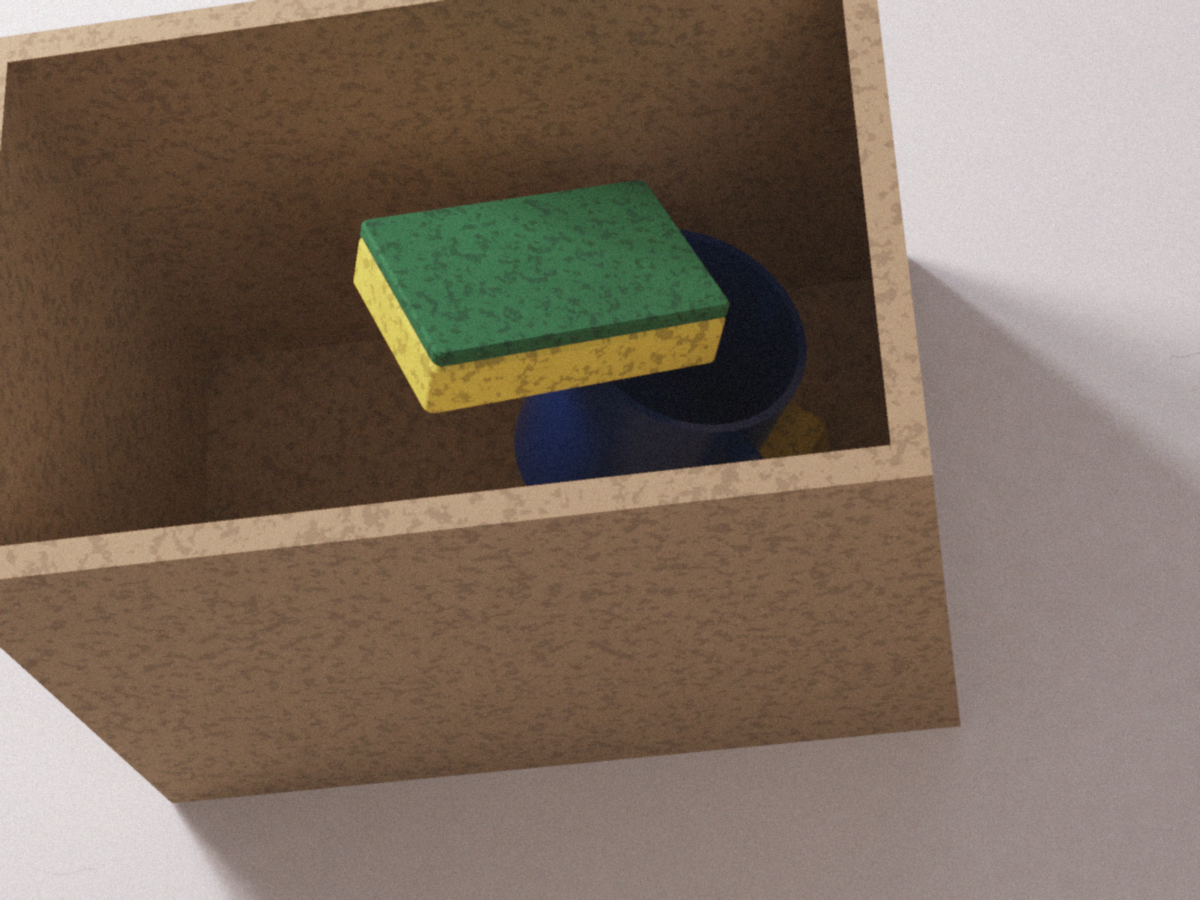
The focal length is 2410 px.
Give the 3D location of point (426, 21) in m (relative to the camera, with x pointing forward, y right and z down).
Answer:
(0.798, -0.057, -0.142)

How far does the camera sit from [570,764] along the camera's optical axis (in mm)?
901

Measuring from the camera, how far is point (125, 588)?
28.89 inches

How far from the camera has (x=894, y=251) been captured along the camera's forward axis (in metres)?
0.719

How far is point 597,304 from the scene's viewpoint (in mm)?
764

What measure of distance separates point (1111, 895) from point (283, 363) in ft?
1.290

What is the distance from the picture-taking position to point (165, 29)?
802 mm

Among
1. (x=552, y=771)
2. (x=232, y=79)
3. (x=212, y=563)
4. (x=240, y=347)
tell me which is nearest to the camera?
(x=212, y=563)

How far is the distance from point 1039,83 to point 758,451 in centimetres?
26.6

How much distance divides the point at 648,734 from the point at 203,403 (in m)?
0.243

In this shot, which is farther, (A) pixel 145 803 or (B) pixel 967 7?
(B) pixel 967 7

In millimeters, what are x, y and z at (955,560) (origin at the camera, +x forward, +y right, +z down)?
(910, 134, 42)

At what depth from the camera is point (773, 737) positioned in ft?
2.899

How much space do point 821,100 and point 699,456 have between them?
5.44 inches

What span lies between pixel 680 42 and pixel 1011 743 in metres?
0.280

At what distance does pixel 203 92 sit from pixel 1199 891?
1.452ft

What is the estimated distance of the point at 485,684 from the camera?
2.695 feet

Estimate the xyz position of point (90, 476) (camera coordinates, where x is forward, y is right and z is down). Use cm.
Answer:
(84.2, -17.8, 0.9)

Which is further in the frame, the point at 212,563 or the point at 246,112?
the point at 246,112

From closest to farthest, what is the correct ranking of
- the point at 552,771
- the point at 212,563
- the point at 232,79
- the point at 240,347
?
1. the point at 212,563
2. the point at 232,79
3. the point at 552,771
4. the point at 240,347

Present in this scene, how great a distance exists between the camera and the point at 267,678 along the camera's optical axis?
2.648 feet

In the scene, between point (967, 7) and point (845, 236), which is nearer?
point (845, 236)

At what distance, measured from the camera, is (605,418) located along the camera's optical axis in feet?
2.651
